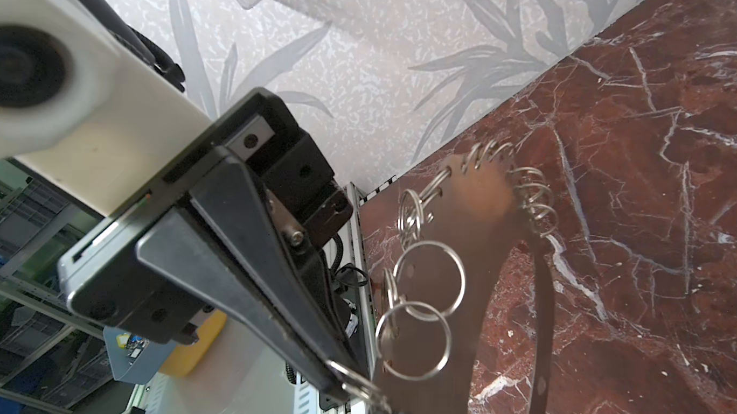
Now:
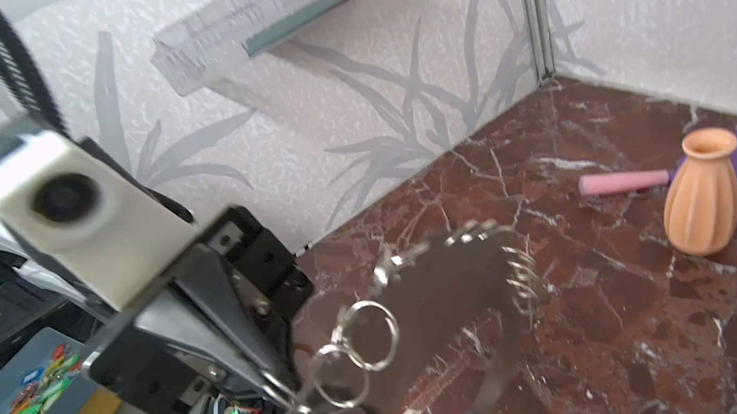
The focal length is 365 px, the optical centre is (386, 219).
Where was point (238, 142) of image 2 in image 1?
[315, 65]
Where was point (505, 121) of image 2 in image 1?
[655, 6]
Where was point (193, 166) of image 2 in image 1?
hidden
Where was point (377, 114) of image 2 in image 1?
[473, 17]
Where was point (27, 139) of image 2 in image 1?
moved
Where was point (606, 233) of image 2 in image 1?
out of view
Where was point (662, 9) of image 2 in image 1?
out of view
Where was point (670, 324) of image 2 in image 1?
out of view
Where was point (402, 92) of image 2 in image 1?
out of view
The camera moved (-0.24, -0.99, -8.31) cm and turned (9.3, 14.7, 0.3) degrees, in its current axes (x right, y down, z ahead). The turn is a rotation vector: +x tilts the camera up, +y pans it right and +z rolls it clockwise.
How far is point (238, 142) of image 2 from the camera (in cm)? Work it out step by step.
In image 1: (315, 65)
Lens distortion: small, but non-square pixels can throw off triangulation
Depth by eye ≈ 68.2 cm
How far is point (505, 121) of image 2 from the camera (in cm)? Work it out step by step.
In image 1: (655, 6)
Lens distortion: small, but non-square pixels can throw off triangulation
Depth by eye ≈ 73.8 cm
